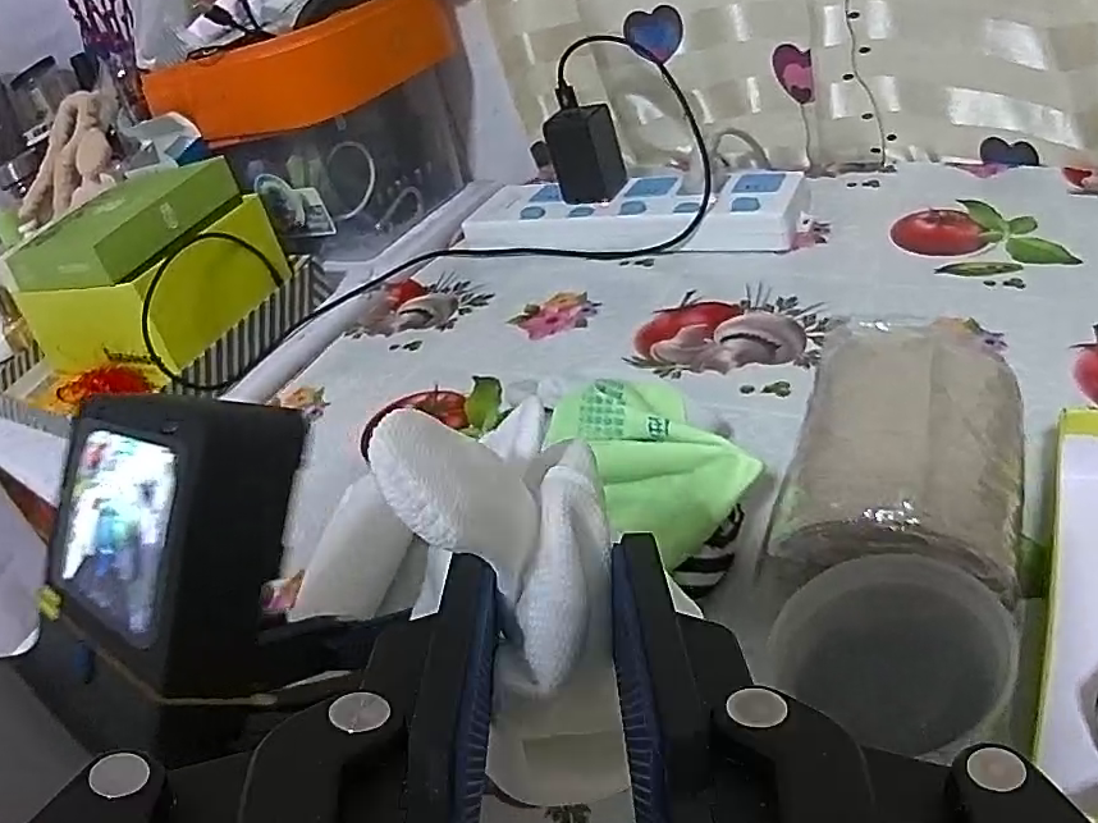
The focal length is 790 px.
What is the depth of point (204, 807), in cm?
6.5
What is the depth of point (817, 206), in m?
0.532
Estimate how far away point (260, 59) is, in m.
0.560
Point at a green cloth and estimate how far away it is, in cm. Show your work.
Pixel: (675, 481)
Edges: (569, 394), (719, 525)
Span in pixels = √((719 - 569)² + (525 - 394)²) = 199 px
Actual span ≈ 7.8 cm
Depth = focal length · actual span / span in pixels = 790 · 7.8 / 199 = 31.0 cm
